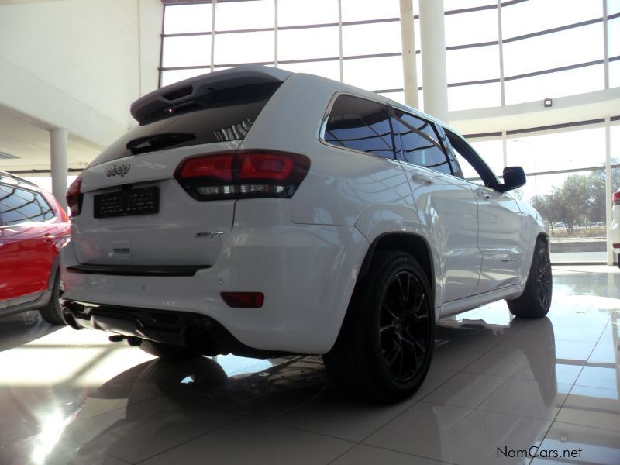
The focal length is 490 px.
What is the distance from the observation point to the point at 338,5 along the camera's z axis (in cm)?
1474

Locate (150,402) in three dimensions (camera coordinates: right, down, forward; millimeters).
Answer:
(-771, 823, 2359)

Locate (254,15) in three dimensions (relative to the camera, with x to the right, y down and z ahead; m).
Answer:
(-1.74, -6.80, 15.31)

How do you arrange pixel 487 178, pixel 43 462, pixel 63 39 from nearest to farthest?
1. pixel 43 462
2. pixel 487 178
3. pixel 63 39

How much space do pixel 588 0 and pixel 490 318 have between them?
11.2m

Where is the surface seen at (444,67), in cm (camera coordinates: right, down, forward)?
(259, -317, 938)

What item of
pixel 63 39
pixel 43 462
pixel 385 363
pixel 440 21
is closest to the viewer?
pixel 43 462

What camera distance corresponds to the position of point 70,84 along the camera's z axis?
11.6 m

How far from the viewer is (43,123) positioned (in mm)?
10688

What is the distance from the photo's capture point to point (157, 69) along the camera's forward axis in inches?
623

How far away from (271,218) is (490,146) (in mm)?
13782

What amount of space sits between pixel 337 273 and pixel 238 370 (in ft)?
4.39

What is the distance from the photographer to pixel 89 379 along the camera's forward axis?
2.82 metres

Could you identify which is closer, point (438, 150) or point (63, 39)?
point (438, 150)

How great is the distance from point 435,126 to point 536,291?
206cm

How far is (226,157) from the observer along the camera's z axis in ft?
5.92

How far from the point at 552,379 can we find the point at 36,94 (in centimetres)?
1096

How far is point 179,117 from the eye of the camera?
2238mm

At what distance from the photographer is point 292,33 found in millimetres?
14953

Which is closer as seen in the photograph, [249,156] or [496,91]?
[249,156]

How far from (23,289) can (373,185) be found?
3218 millimetres

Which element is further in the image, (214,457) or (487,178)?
(487,178)

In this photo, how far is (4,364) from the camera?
10.4 feet
